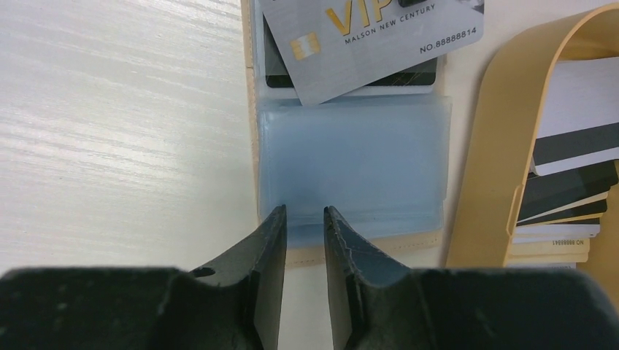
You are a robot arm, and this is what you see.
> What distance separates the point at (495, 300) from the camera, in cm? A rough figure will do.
3cm
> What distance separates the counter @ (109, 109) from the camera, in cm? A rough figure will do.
13cm
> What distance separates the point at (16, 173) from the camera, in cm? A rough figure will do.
13cm
